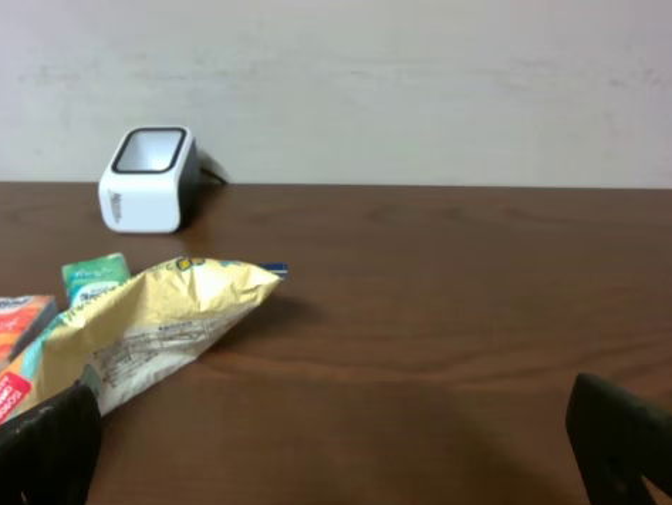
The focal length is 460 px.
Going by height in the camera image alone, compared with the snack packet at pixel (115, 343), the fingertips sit lower.
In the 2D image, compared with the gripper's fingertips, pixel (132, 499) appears lower.
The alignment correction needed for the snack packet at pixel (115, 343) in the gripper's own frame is 13 cm to the left and 9 cm down.
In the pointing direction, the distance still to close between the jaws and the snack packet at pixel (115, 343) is 16 cm.
